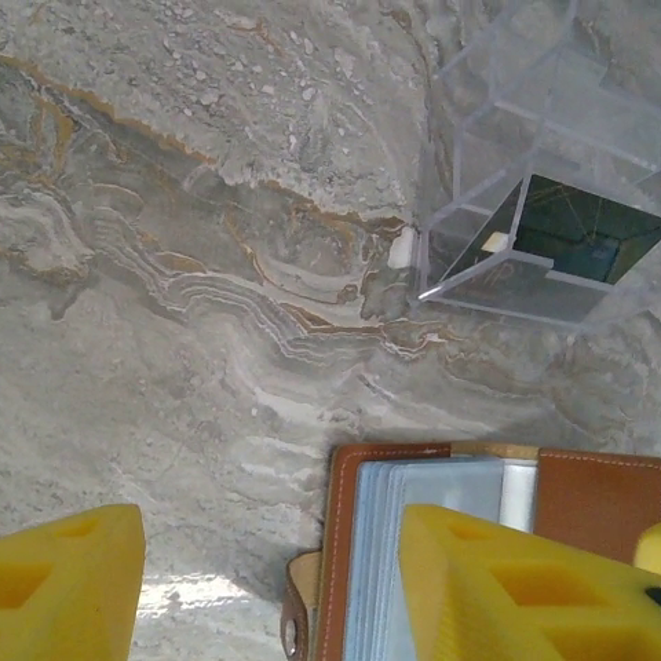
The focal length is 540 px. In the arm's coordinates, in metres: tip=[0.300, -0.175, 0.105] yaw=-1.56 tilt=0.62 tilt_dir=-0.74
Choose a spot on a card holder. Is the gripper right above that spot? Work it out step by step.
Card holder: at (595, 501)
Where the gripper would land: (149, 438)
Offset right in the image ≈ 0.192 m
Offset up in the image ≈ -0.041 m
Image right, in the arm's axes = (cos(yaw), sin(yaw)) = (cos(-1.56), sin(-1.56)) = (0.011, -1.000)
Image up, in the arm's axes = (-sin(yaw), cos(yaw)) = (1.000, 0.011)
Move = offset right * image right + offset up * image up = 0.192 * (0.011, -1.000) + (-0.041) * (1.000, 0.011) = (-0.039, -0.192) m
Target = tip + move = (0.300, -0.175) + (-0.039, -0.192) = (0.261, -0.367) m
Length of the move = sqrt((-0.039)^2 + (-0.192)^2) = 0.196 m
Lined up (within 0.02 m)? 0.196 >= 0.02, so no
